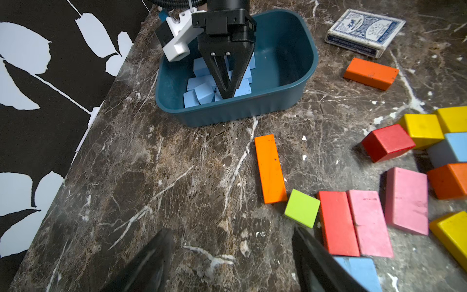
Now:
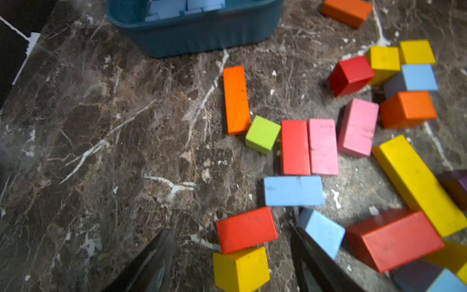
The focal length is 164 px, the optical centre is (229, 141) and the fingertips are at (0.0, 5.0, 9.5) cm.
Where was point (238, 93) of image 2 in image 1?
[271, 161]
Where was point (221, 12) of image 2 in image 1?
[252, 97]
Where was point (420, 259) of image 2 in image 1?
out of view
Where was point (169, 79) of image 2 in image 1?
[205, 146]
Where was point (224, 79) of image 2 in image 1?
[256, 146]
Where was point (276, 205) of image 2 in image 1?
out of view
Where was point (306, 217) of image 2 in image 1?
out of view
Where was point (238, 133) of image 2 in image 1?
[274, 203]
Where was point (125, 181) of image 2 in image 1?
[166, 250]
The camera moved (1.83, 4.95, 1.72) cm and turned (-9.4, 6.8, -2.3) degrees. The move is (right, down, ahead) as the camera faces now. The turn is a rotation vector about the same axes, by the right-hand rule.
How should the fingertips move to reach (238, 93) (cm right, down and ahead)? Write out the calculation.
In image 1: (271, 161)
Lens distortion: small, but non-square pixels can throw off triangulation
Depth: about 21.5 cm
Right of the camera: about 1.1 cm
Down from the camera: about -5.9 cm
From the fingertips = (right, down, depth) - fingertips = (1.1, -5.9, 21.5) - (0.0, 5.0, 9.5) = (1.1, -10.9, 12.0) cm
If I closed now, would that point be between the fingertips? no
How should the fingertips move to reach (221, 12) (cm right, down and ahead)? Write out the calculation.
In image 1: (252, 97)
Lens distortion: small, but non-square pixels can throw off triangulation
Depth: about 18.9 cm
Right of the camera: about -0.9 cm
Down from the camera: about -13.9 cm
From the fingertips = (right, down, depth) - fingertips = (-0.9, -13.9, 18.9) - (0.0, 5.0, 9.5) = (-0.9, -18.9, 9.4) cm
If I closed now, would that point be between the fingertips? no
